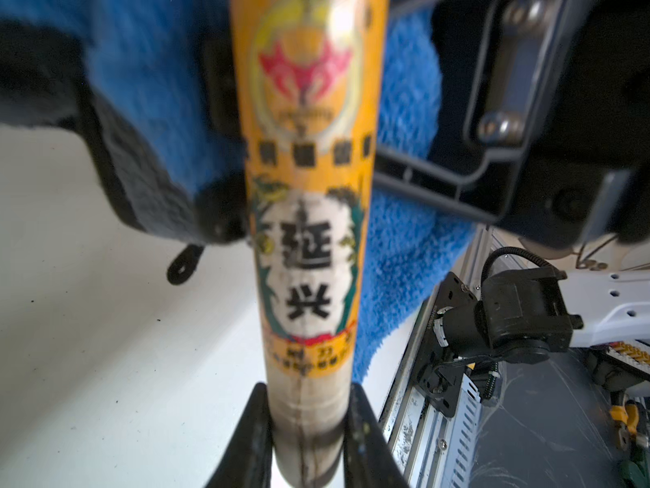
Question: I want the one farther from the camera, pixel (x=583, y=338) or pixel (x=432, y=314).
Answer: pixel (x=432, y=314)

